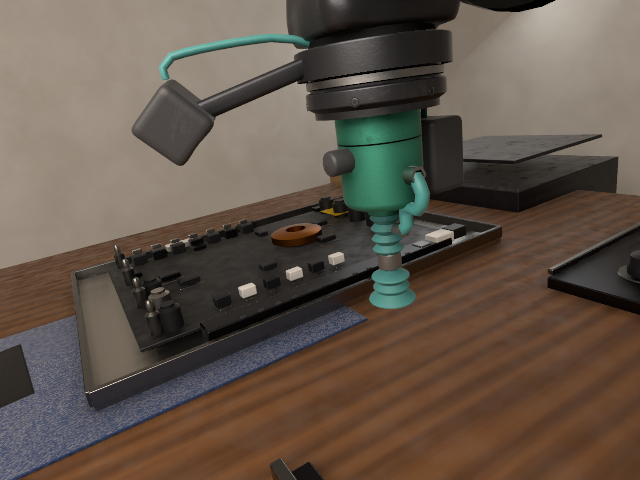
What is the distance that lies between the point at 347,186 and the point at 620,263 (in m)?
0.889

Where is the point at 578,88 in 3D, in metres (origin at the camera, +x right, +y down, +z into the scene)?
(1.427, -0.836, 2.384)

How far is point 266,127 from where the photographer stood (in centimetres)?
275.9

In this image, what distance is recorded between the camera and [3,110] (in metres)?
2.064

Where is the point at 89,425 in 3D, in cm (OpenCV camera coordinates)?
(-34.9, 28.1, 65.3)

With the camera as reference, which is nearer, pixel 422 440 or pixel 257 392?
pixel 422 440

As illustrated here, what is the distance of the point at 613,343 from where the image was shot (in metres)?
0.664

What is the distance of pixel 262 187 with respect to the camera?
2824mm

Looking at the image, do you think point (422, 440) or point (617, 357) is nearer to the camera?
point (422, 440)

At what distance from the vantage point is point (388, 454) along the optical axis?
1.724 feet

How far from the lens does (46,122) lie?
216.0 centimetres

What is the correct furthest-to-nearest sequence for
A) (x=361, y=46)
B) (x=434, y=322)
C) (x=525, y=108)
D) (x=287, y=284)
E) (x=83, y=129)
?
(x=525, y=108) > (x=83, y=129) > (x=287, y=284) > (x=434, y=322) > (x=361, y=46)

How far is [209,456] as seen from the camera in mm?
566

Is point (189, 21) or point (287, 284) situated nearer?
point (287, 284)

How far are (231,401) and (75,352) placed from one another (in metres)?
0.423

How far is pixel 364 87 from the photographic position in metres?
0.170

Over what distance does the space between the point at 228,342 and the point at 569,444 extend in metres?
0.532

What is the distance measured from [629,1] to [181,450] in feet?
8.739

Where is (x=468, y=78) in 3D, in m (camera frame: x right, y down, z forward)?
(1.021, -1.111, 2.970)

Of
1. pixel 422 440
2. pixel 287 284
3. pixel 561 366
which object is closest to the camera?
pixel 422 440

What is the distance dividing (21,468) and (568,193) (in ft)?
5.220

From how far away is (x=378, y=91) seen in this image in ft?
0.555

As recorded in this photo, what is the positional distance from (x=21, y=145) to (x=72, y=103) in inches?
12.58
